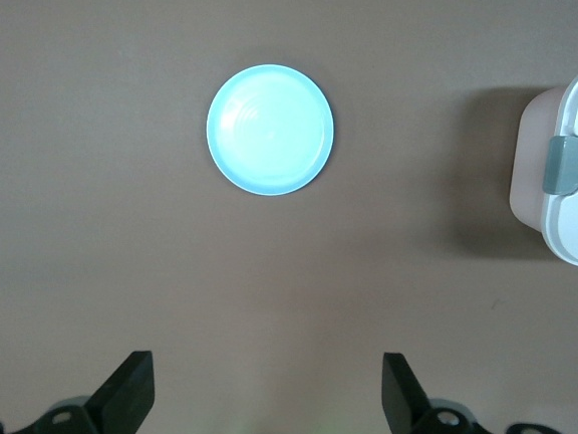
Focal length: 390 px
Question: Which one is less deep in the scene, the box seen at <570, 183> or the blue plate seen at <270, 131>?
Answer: the box

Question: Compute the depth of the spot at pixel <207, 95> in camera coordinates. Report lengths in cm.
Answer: about 58.1 cm

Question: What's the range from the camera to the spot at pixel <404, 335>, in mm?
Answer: about 640 mm

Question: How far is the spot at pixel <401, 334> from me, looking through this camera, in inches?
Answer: about 25.2 in

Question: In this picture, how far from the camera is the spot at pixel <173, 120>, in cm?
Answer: about 59.0 cm

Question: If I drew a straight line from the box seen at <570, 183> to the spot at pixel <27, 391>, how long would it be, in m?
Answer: about 0.903 m

